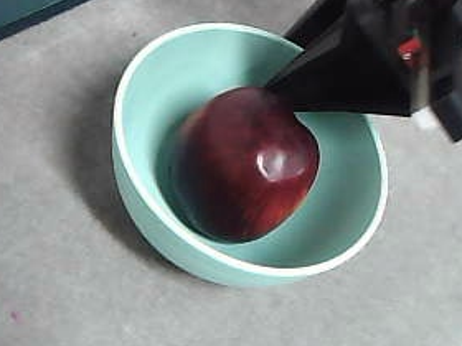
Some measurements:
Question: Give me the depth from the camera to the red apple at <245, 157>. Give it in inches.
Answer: 12.0 inches

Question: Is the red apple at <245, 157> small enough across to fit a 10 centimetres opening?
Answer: yes

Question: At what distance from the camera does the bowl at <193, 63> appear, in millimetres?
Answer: 342 millimetres

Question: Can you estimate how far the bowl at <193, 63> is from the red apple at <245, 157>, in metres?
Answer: 0.064 metres

